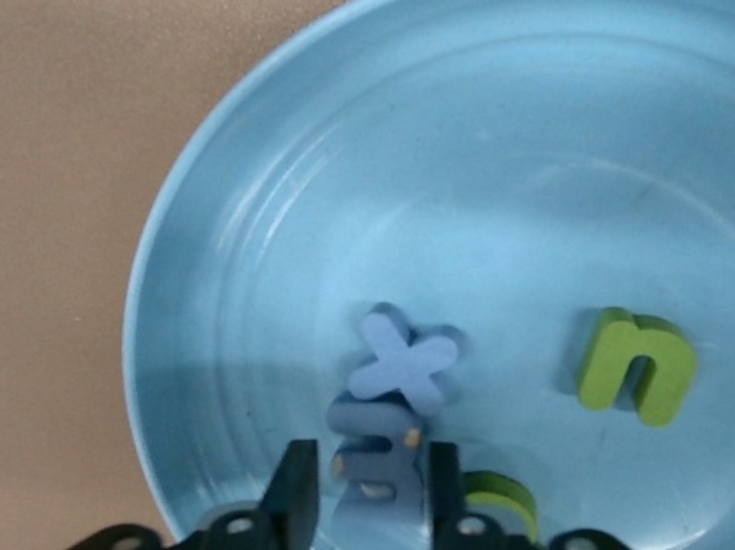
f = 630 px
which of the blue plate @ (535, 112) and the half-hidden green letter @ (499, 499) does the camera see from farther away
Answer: the half-hidden green letter
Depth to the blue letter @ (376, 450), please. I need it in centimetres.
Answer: 16.1 centimetres
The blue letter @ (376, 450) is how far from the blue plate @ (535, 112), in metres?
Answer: 0.091 metres
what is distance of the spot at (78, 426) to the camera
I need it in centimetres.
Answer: 19.6 centimetres
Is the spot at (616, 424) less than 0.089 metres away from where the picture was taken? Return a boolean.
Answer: false
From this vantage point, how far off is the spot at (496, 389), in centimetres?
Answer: 15.7 centimetres
